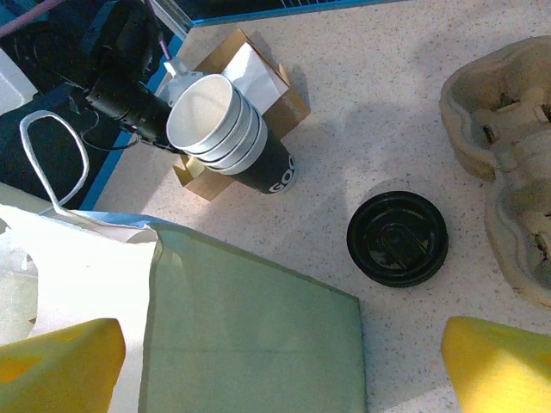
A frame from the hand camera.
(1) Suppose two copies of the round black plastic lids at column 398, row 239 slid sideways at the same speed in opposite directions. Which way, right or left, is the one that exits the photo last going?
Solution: left
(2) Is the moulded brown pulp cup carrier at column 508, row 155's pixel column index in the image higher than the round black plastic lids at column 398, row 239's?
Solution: yes
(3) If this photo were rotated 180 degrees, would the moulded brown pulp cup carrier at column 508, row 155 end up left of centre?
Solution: yes
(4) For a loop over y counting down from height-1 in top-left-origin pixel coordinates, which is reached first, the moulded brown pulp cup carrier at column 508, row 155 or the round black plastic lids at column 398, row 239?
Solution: the round black plastic lids
